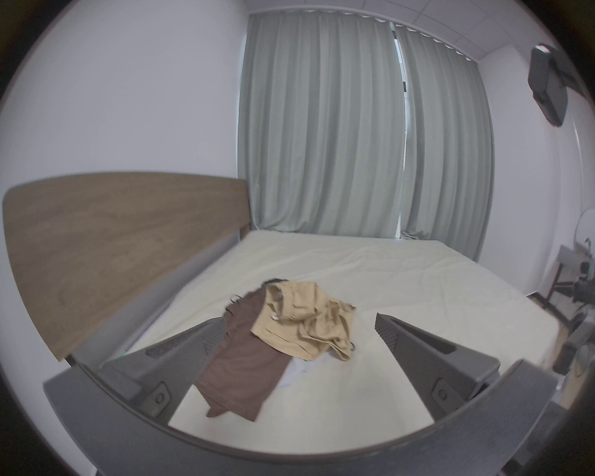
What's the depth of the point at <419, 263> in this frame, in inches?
About 35.3 in.
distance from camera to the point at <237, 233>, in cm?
About 128.1 cm.
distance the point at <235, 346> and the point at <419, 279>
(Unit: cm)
About 88.2 cm.
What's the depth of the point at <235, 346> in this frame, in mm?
About 341 mm.
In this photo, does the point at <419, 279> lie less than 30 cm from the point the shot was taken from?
No.
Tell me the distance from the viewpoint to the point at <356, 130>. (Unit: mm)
About 1168 mm.
